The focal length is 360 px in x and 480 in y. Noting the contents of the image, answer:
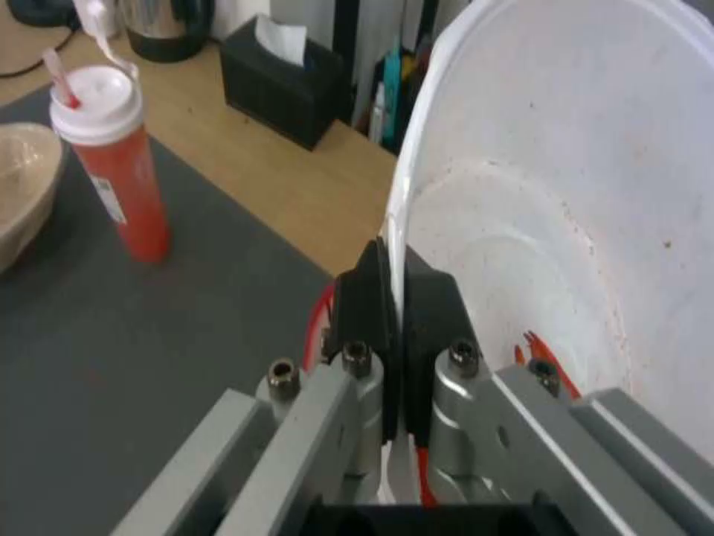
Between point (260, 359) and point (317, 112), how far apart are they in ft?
1.169

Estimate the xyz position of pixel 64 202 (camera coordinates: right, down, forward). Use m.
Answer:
(-0.457, -0.074, 0.555)

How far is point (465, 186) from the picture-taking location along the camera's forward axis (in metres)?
0.195

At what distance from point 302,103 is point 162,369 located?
1.302ft

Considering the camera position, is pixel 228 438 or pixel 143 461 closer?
pixel 228 438

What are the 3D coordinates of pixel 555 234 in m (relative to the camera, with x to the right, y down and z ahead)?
(0.114, -0.013, 0.207)

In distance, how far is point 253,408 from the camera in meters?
0.077

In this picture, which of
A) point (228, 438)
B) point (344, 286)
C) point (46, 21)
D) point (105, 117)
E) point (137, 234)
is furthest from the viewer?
point (46, 21)

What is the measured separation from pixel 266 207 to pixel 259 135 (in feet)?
0.484

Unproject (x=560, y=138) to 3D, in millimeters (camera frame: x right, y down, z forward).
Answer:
(111, -52, 197)

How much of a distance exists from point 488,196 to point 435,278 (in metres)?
0.101

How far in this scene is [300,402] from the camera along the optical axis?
0.075 metres

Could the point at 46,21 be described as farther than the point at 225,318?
Yes

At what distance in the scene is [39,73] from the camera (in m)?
0.689

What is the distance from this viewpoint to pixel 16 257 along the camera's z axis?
0.495 metres

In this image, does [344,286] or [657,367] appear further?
[657,367]

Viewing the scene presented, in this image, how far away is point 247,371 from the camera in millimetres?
469

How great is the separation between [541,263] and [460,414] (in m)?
0.147

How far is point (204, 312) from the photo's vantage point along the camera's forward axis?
1.637 ft

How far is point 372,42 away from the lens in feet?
3.032

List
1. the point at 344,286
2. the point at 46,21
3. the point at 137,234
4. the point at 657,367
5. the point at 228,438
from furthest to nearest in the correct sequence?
the point at 46,21 > the point at 137,234 > the point at 657,367 > the point at 344,286 > the point at 228,438

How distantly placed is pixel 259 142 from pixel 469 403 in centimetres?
66.8

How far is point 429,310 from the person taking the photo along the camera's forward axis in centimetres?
10.4
